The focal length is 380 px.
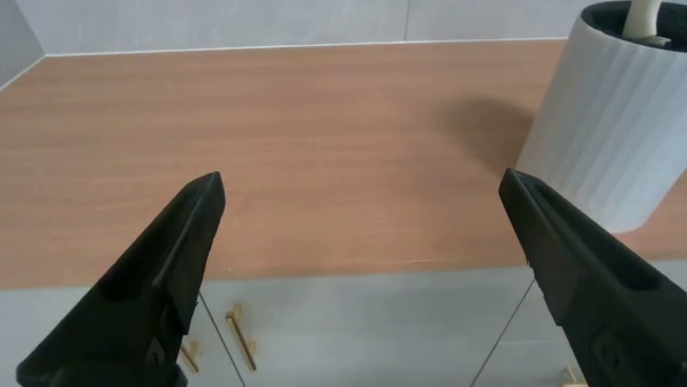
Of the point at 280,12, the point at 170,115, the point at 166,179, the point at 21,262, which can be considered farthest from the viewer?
the point at 280,12

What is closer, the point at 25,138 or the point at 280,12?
the point at 25,138

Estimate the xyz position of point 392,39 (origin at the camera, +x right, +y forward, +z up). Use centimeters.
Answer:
(10.8, 83.0, 33.8)

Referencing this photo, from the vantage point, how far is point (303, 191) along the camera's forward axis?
47.1 centimetres

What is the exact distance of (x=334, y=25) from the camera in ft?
2.62

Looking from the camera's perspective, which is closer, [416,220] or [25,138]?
[416,220]

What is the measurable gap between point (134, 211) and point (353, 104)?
36.9 cm

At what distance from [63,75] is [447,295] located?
80.8 cm

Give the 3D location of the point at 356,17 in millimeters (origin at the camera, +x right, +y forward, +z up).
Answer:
(28, 790, 369)

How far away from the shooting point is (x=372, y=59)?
767mm

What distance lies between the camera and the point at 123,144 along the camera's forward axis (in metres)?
0.55

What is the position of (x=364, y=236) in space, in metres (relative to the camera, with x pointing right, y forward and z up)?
(0.024, 0.417, -0.048)

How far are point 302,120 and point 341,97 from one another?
0.10 m

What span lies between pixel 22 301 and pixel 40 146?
270 millimetres

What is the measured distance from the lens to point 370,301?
1.447 feet

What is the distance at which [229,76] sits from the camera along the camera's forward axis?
2.327ft

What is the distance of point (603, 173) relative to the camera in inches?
14.36

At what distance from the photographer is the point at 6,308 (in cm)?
38.7

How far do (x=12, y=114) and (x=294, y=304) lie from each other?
23.32 inches

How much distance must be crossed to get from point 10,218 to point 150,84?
1.124 ft

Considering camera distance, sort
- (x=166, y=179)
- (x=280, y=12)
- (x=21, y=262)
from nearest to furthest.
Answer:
(x=21, y=262) < (x=166, y=179) < (x=280, y=12)

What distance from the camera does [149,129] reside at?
57.6cm

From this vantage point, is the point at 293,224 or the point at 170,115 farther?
the point at 170,115
